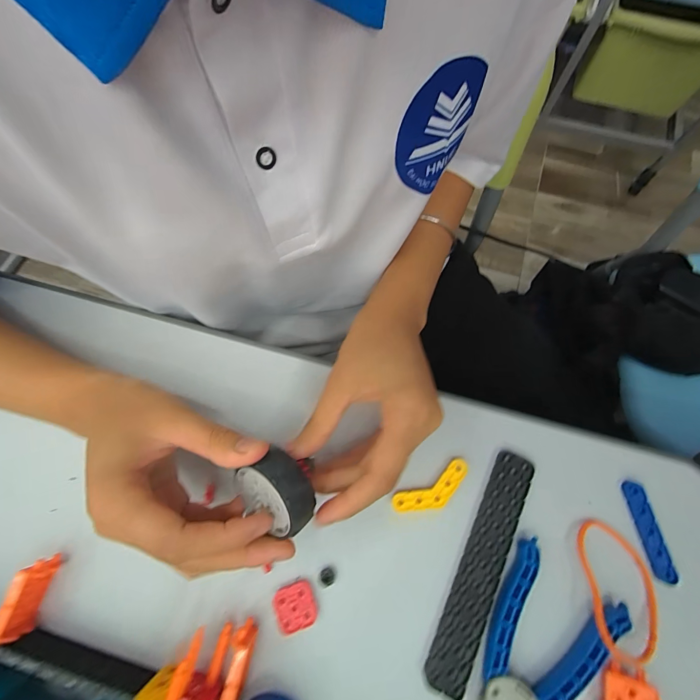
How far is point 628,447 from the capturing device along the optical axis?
25.9 cm

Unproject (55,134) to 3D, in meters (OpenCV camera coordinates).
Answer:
(-0.119, -0.087, 0.140)

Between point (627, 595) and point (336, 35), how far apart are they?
35.0cm

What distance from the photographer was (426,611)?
22.2 cm

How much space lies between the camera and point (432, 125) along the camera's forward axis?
0.190 meters

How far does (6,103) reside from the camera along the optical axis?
0.128m

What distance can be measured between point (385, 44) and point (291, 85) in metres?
0.047

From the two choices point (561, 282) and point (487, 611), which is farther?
point (561, 282)

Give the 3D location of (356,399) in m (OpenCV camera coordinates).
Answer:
(0.004, 0.029, 0.209)

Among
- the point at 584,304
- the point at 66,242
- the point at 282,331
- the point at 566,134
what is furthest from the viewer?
the point at 566,134

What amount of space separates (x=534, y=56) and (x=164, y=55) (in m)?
0.234

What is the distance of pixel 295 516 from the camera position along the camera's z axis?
0.587ft

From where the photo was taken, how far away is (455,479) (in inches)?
9.56

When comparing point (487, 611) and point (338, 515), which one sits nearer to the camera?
point (338, 515)

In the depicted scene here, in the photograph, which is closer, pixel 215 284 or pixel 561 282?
pixel 215 284

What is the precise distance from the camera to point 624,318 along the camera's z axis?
0.541 metres

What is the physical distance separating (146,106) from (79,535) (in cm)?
27.9

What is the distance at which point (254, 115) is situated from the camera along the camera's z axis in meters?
0.155

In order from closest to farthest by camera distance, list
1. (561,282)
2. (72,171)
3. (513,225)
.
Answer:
(72,171) < (561,282) < (513,225)

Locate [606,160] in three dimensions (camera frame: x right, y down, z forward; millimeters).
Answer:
(806, -595, 1090)

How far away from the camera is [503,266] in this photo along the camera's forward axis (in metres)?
1.014

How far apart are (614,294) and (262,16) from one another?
2.087ft

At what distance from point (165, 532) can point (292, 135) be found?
0.203m
